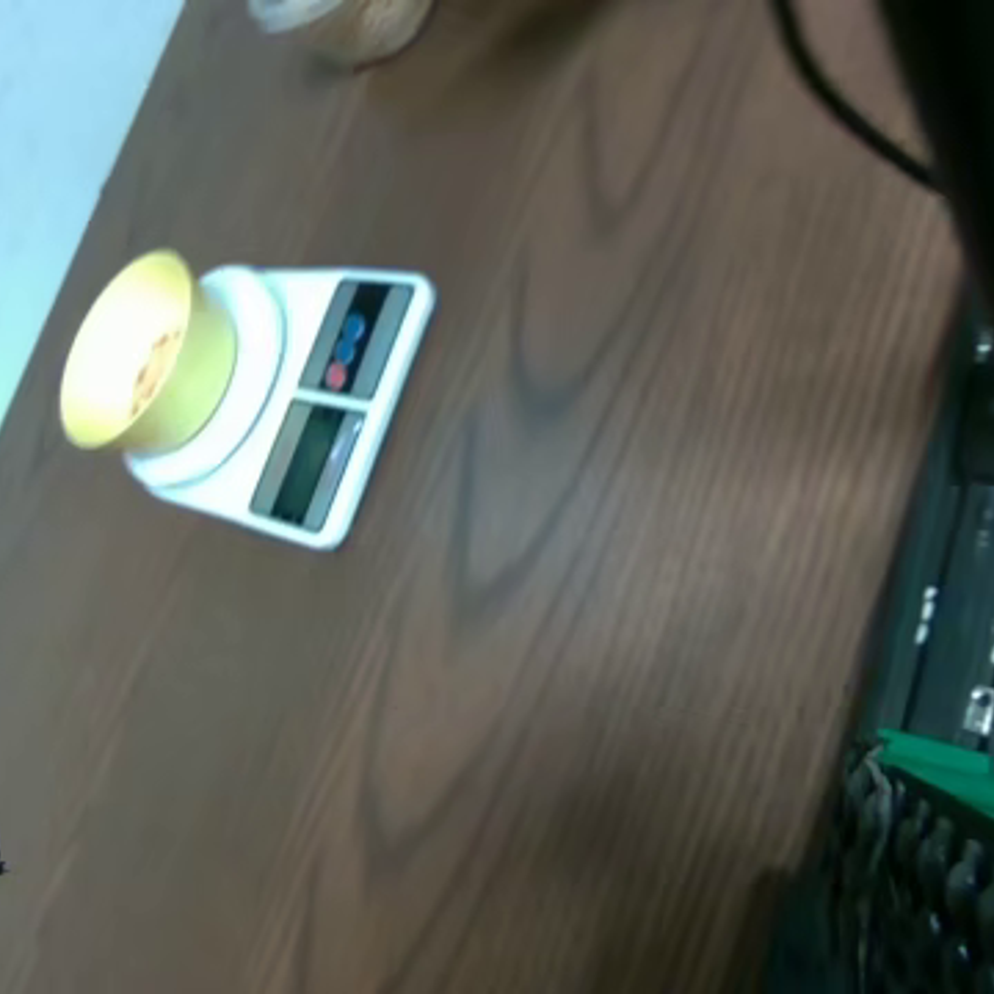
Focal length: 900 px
Input: Is the scale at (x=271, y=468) left or right of the robot hand?
Output: Left.
Input: Along the approach axis only, how far from the fingertips to the scale?
Output: About 37.4 centimeters along the axis.
